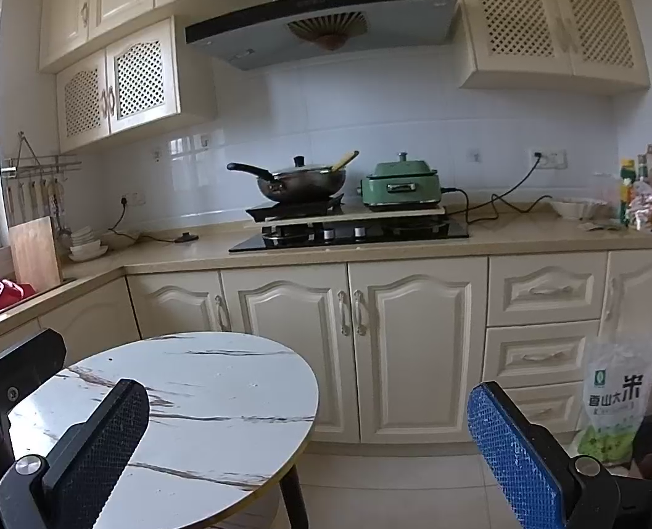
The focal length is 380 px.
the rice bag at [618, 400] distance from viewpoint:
87 cm
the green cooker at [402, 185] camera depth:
104 cm
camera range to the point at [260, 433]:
44 cm
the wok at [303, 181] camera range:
117 cm
